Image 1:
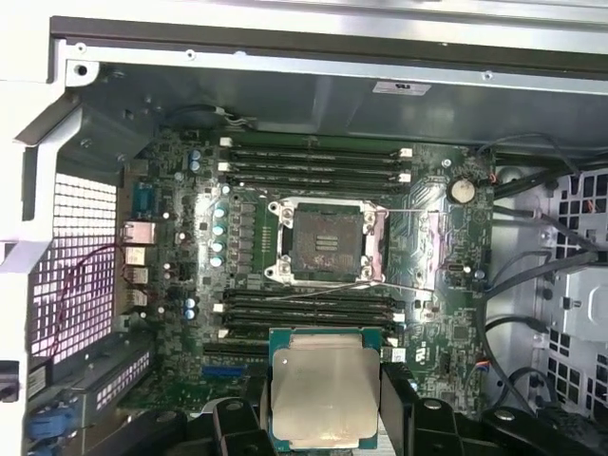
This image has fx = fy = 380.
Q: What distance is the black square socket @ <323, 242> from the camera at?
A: ~32.2 centimeters.
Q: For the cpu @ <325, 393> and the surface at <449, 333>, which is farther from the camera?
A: The surface at <449, 333>.
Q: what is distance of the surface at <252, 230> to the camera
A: ~32.2 centimeters.
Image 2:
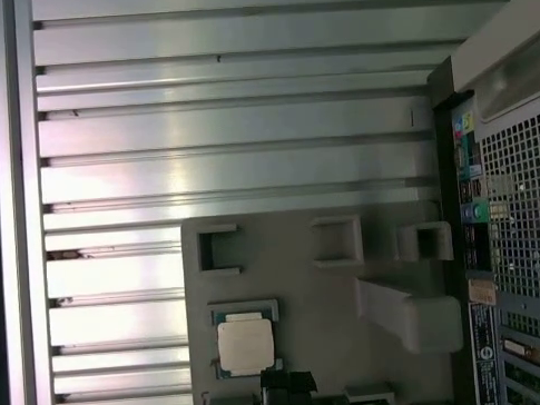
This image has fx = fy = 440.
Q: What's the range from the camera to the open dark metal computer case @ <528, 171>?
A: ~27.4 centimeters.
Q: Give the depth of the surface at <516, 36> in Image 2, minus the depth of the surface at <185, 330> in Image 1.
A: -6.7 centimeters.
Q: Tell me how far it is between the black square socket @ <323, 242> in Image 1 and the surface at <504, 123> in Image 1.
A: ~16.2 centimeters.
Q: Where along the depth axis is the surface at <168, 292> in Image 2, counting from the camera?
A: ~36.3 centimeters.
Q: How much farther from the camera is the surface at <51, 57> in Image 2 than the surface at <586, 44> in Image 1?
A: 20.1 centimeters.
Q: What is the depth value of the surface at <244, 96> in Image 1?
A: ~23.1 centimeters.
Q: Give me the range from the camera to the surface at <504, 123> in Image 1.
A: ~25.7 centimeters.
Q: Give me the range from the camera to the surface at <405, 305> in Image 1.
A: ~32.5 centimeters.
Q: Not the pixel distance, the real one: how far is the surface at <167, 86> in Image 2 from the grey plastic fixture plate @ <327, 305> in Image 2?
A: ~22.9 centimeters.
